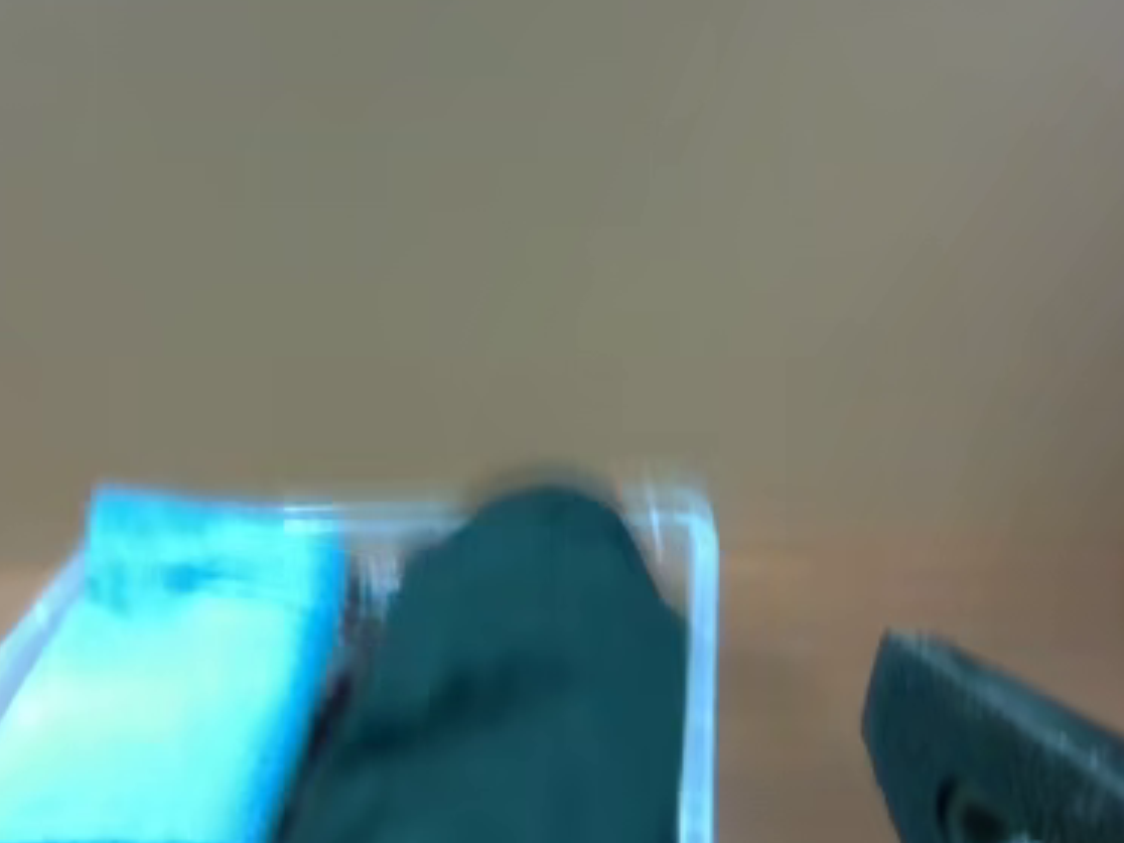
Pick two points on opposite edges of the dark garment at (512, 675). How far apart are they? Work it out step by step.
Real size ≈ 13.8 cm
Endpoints: (358, 675), (684, 675)
Apparent size = 684 - 358 = 326 px
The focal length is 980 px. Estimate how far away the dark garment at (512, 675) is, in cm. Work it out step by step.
Depth = focal length × real size / apparent size = 980 × 13.8 / 326 = 41.5 cm
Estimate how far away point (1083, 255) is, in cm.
53.7
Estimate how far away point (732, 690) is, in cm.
56.3
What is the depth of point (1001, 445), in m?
0.60
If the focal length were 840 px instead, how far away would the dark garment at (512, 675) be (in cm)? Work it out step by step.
Depth = focal length × real size / apparent size = 840 × 13.8 / 326 = 35.6 cm
